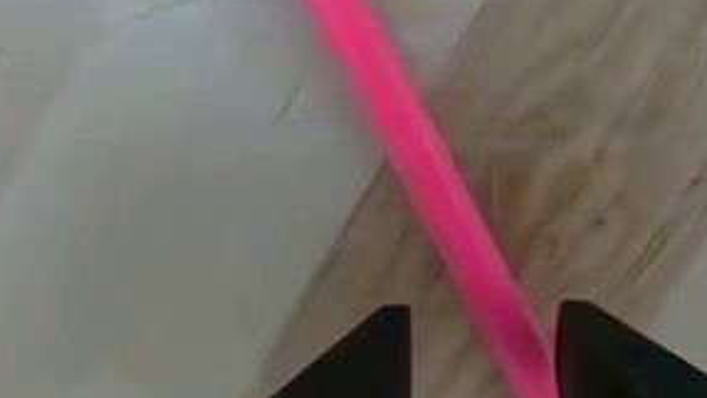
- What's the camera's distance to the surface at (510,283)?
- Roughly 12 cm
- Quick one: depth of the surface at (305,248)?
- Roughly 12 cm
- Tell me the distance from the viewpoint to the surface at (584,250).
- Roughly 12 cm
- What is the true 3D distance from the surface at (169,33) to the surface at (174,297)?
- Roughly 4 cm
